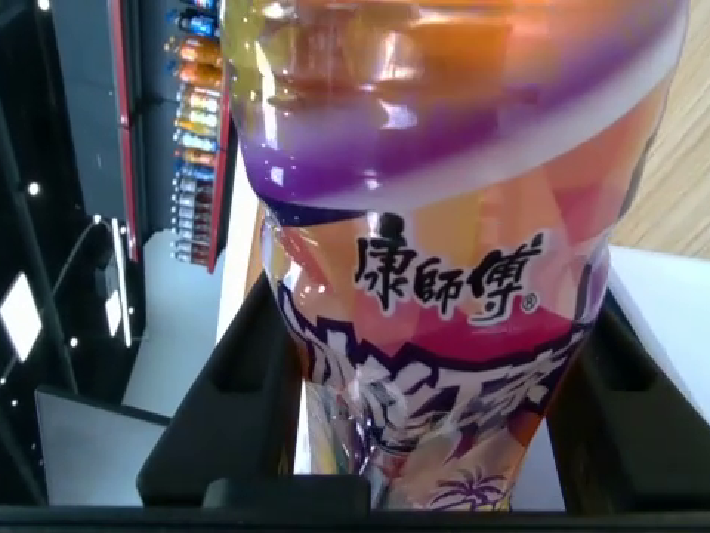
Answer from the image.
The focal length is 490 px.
Question: Find out if the juice bottle near (457, 253) is farther than 4 cm from the camera
Reply YES or NO. Don't guess: give 'can't see it' if it isn't shown.
Answer: YES.

Question: Is it the spot at pixel (434, 489) or the spot at pixel (360, 231) that's closer to the camera?
Answer: The spot at pixel (360, 231).

Question: Does the spot at pixel (567, 212) appear deeper in the image than the spot at pixel (53, 404)? Reply YES or NO.
Answer: NO.

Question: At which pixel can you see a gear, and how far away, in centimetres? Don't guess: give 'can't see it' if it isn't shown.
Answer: can't see it

